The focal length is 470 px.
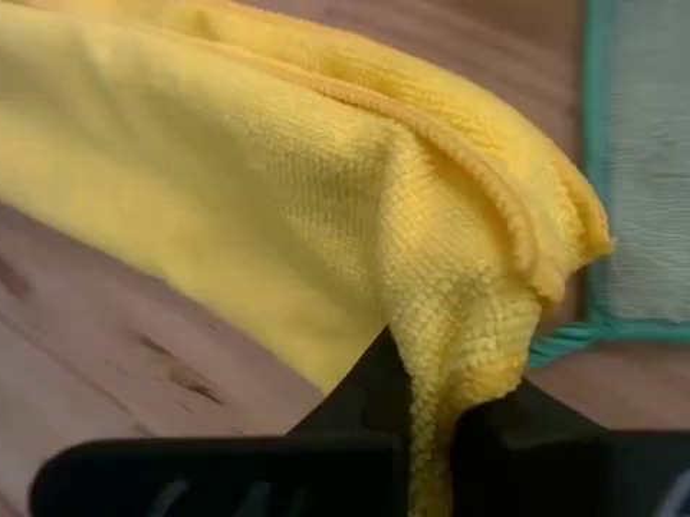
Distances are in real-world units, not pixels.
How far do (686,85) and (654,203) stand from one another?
2.9 centimetres

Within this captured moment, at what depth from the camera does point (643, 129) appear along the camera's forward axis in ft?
0.365

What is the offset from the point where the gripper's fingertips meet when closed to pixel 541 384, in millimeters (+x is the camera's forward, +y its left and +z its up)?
(26, -40, -19)

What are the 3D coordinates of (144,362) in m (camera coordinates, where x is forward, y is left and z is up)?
(0.222, 0.092, -0.048)

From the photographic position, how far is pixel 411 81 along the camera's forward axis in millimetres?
115

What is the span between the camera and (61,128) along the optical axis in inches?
7.62

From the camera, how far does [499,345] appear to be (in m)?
0.078

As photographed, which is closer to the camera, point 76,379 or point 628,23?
point 628,23

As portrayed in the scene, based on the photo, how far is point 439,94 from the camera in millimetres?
110

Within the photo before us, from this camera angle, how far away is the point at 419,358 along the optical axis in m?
0.082

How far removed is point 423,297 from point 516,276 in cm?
1.8

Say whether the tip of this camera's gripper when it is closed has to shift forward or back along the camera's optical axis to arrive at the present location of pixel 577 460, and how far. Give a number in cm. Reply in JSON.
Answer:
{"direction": "back", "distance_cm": 7.0}

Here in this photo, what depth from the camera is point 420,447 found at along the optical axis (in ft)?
0.260

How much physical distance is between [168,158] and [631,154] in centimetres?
14.6

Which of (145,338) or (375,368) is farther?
(145,338)

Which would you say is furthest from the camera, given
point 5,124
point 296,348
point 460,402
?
point 5,124

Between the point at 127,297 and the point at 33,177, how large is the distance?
0.063 meters

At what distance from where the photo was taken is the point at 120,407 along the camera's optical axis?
0.237 meters

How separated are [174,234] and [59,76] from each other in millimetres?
71

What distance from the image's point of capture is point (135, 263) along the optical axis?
0.628 ft

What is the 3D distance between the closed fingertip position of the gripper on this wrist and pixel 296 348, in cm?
6.7

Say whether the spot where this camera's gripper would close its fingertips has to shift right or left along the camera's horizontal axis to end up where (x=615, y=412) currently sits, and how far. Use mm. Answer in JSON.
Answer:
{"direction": "right", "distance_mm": 58}

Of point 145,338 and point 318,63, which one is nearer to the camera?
point 318,63

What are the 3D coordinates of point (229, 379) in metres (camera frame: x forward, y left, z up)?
(0.197, 0.048, -0.051)

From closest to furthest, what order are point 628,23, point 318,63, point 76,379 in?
1. point 628,23
2. point 318,63
3. point 76,379

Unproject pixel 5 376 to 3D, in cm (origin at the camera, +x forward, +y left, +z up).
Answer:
(28.5, 19.9, -7.0)

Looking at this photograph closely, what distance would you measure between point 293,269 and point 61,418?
7.72 inches
